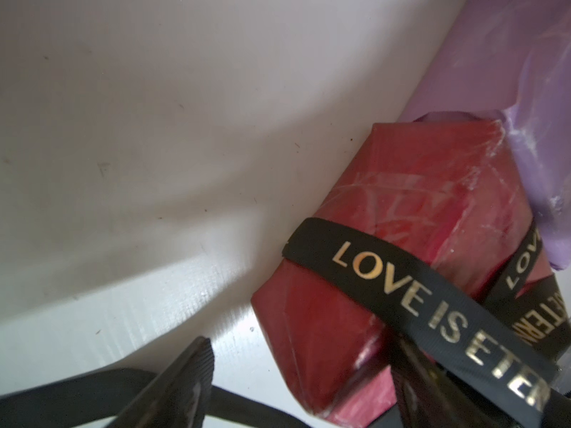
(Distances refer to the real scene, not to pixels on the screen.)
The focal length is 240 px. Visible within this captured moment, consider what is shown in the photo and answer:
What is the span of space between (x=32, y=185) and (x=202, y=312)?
0.089 meters

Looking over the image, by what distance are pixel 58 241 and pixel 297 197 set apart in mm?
110

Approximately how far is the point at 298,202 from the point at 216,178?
0.158ft

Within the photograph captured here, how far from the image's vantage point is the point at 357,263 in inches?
3.86

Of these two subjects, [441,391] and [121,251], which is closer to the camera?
[441,391]

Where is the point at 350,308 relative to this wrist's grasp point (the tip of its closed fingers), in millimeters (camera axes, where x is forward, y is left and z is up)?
(-1, -19, 15)

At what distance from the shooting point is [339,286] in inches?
3.89

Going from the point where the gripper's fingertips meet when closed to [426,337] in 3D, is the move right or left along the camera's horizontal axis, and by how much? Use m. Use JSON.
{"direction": "right", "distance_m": 0.043}

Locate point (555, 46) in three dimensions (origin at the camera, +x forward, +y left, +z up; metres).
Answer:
(0.093, -0.115, 0.067)

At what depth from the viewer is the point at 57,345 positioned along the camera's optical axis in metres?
0.115

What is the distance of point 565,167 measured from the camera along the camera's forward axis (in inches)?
4.44

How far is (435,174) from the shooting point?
0.105 metres

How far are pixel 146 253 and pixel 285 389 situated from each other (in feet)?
0.426

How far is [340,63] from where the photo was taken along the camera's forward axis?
13.5 centimetres

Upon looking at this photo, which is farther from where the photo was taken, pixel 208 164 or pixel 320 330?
pixel 208 164

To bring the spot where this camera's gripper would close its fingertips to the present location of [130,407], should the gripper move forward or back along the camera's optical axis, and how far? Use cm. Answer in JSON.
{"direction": "back", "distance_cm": 3.1}

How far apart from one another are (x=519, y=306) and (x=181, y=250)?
7.08 inches

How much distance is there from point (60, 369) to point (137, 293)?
1.70 inches

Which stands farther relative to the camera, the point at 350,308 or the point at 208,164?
the point at 208,164

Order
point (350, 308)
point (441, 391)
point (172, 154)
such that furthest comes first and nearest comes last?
point (172, 154), point (350, 308), point (441, 391)

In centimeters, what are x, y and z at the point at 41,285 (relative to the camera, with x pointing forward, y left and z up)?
(10.8, 10.2, -2.8)

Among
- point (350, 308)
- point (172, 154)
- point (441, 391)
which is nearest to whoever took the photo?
point (441, 391)

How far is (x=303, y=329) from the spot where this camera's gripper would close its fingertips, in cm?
1.1

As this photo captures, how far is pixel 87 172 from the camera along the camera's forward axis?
0.105m

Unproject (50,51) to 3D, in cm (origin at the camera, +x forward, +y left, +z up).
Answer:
(9.4, 8.6, 5.6)

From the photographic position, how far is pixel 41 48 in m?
0.093

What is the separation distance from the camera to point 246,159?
0.419ft
